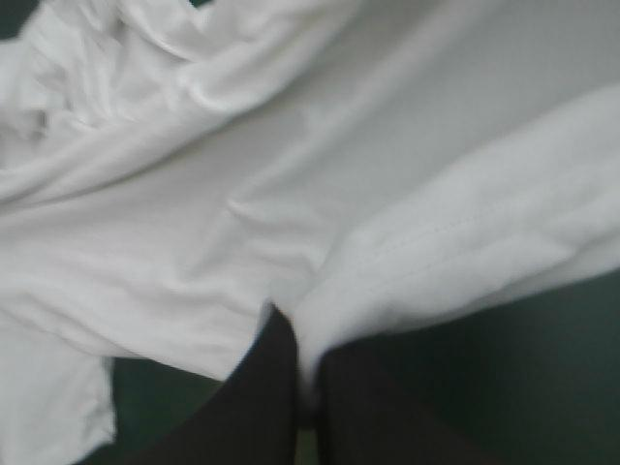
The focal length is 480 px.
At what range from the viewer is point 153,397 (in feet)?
1.00

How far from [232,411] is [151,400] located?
0.27 metres

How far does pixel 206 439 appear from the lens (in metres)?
0.06

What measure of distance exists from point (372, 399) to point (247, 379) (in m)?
0.02

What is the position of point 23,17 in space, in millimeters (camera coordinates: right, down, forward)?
(-216, -146, 370)

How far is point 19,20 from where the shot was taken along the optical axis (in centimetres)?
37.1

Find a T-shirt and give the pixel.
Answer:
(291, 194)

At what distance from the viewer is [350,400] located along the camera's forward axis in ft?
0.24

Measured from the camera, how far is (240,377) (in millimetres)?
82

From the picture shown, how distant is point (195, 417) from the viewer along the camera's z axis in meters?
0.07

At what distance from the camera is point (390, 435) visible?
6.5cm

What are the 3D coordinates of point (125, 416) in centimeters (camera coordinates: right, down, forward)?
(-11.7, 13.5, 31.4)

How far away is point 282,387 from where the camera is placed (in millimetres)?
79
